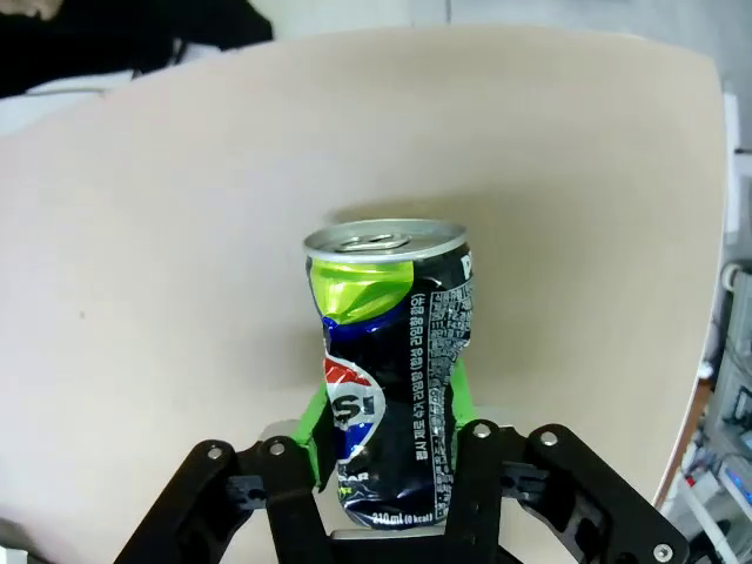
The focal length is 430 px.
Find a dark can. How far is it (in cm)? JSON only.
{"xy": [390, 281], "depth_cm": 10.7}
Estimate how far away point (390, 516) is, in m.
0.12
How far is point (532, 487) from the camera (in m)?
0.10
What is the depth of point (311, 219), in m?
0.14
